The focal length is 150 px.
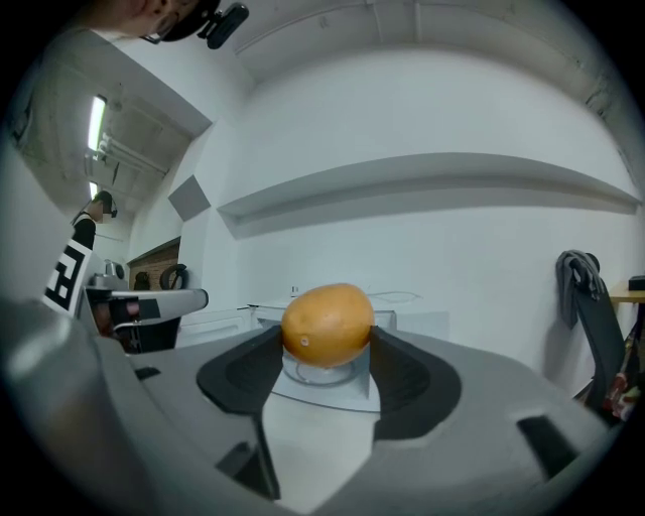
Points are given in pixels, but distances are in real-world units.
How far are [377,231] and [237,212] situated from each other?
76.9 cm

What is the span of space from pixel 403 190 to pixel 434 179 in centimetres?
15.5

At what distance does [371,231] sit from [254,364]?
598mm

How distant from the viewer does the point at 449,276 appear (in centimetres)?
46.7

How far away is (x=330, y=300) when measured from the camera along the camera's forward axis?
95 mm

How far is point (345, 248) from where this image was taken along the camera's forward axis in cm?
62.0

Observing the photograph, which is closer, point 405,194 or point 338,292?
point 338,292

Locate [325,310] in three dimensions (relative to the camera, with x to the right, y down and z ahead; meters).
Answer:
(0.001, 0.035, 0.091)

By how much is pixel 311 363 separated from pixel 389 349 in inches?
1.99

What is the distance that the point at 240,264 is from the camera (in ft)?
2.64

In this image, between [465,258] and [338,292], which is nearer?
[338,292]

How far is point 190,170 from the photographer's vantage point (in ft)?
2.05

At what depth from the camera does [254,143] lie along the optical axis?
2.386ft

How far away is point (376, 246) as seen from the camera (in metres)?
0.58

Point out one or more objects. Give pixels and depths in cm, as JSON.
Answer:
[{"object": "potato", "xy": [328, 323], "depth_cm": 8.7}]

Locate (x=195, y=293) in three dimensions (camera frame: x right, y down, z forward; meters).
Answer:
(-0.147, 0.045, 0.140)

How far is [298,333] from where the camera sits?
87 millimetres

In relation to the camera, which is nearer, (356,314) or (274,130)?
(356,314)
